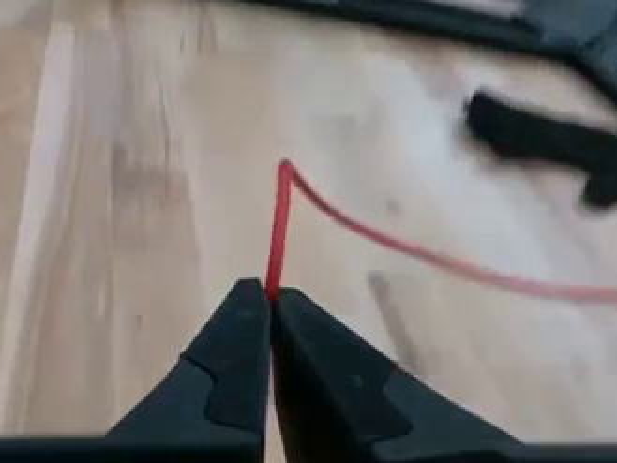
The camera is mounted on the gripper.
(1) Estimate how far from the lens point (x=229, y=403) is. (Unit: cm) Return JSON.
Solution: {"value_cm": 6.4}
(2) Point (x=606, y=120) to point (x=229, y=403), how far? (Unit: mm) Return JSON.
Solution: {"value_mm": 635}
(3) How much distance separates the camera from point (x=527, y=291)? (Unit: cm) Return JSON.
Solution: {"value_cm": 37.3}
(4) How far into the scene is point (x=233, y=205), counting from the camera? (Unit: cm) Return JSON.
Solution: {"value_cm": 33.7}
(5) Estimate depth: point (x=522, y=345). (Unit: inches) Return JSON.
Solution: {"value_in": 13.3}
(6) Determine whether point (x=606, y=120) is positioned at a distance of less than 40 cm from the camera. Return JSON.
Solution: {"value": false}
